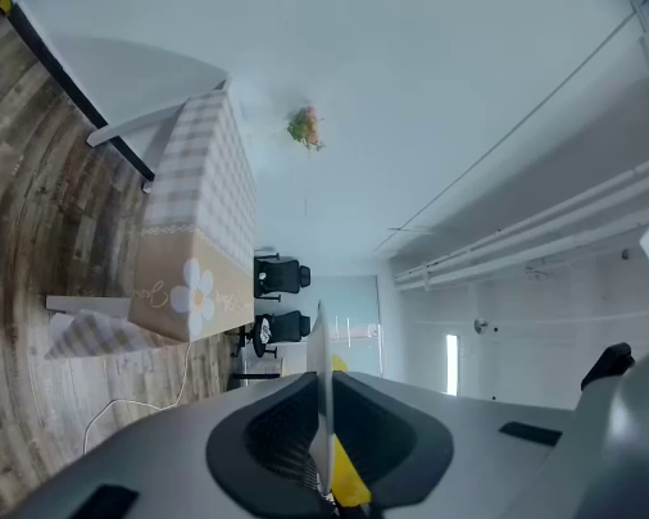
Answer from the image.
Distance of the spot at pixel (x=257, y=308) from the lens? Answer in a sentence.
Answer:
The spot at pixel (x=257, y=308) appears at a camera distance of 290.8 centimetres.
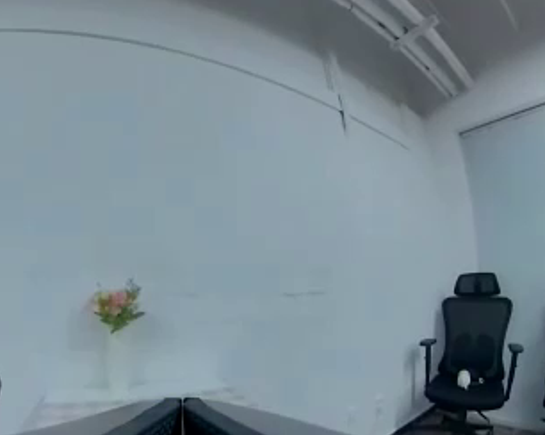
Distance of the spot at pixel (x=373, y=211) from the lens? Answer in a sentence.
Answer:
The spot at pixel (x=373, y=211) appears at a camera distance of 166.4 centimetres.
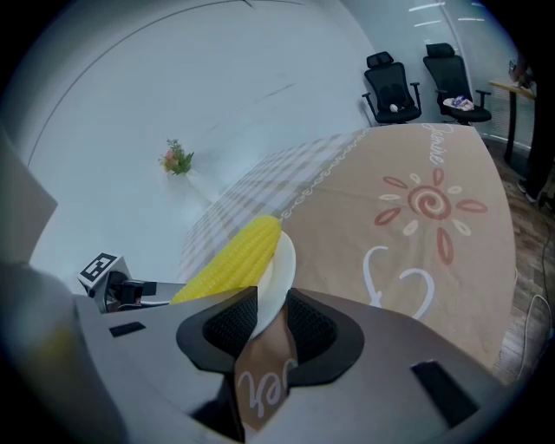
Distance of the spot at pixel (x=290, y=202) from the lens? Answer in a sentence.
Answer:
The spot at pixel (x=290, y=202) appears at a camera distance of 22.1 centimetres.
